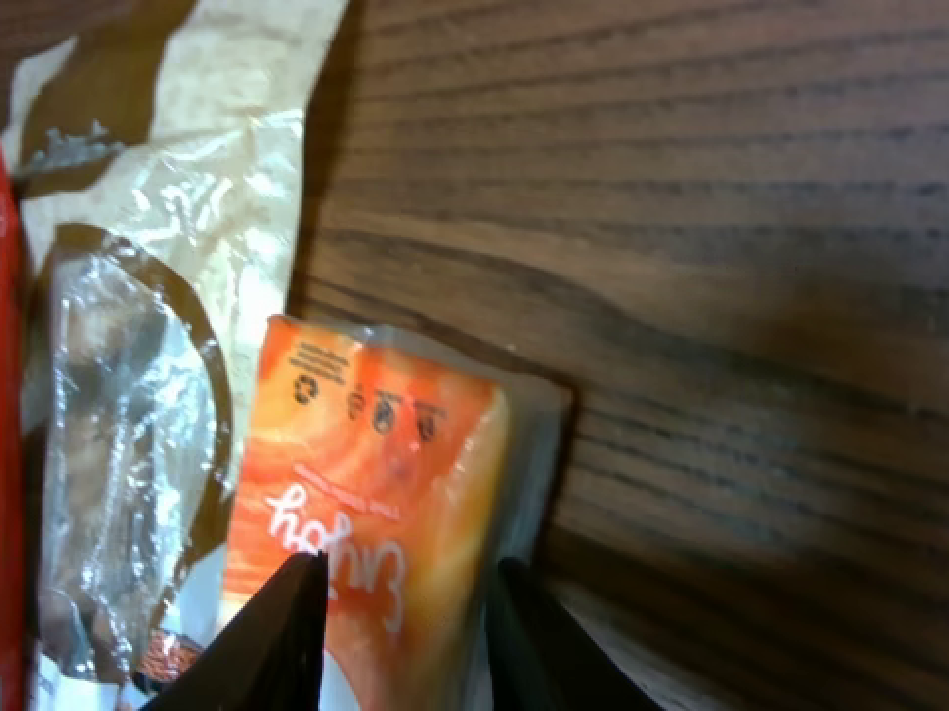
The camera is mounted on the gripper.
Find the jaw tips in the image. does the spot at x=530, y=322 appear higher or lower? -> Higher.
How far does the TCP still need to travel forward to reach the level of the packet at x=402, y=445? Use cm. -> 0.8 cm.
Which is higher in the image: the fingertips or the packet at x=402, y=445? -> The packet at x=402, y=445.
